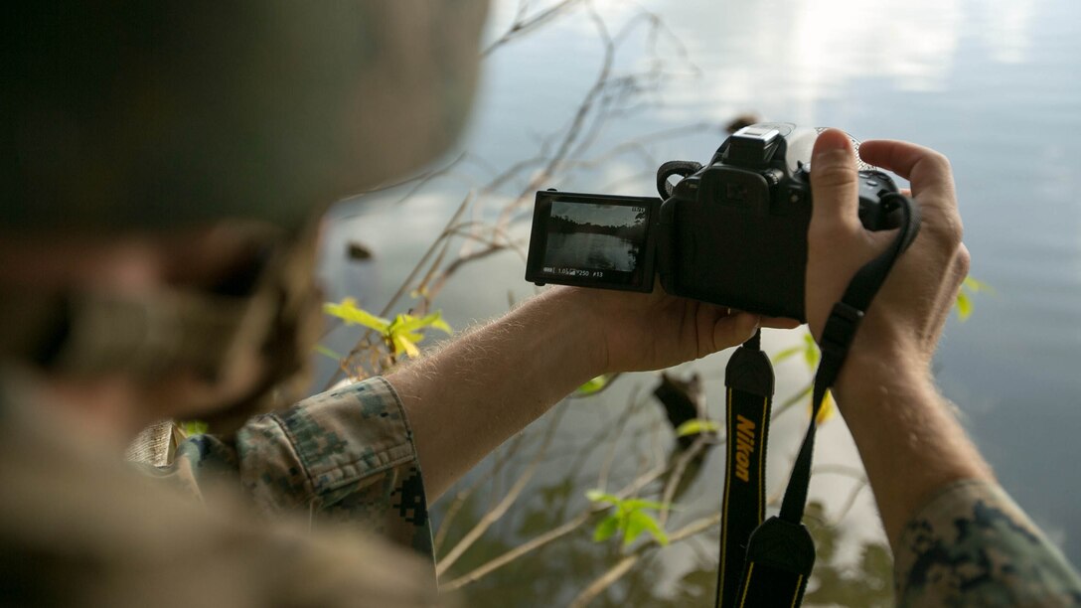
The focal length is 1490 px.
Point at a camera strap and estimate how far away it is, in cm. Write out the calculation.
Pixel: (788, 532)
Opposite edges: (739, 606), (898, 194)
Span in pixels = √((898 − 739)² + (606 − 194)²) = 442 px
Physical span ≈ 22.4 cm
Distance = focal length × physical span ÷ span in pixels = 1490 × 22.4 ÷ 442 = 75.5 cm
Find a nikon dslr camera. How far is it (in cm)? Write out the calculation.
Pixel: (703, 227)
Opposite edges: (529, 255), (895, 191)
Span in pixels = √((895 − 529)² + (255 − 191)²) = 372 px
Physical span ≈ 19.7 cm
Distance = focal length × physical span ÷ span in pixels = 1490 × 19.7 ÷ 372 = 78.9 cm
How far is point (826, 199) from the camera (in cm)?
73.1
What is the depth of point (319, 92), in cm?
47.3
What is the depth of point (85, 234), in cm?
46.1
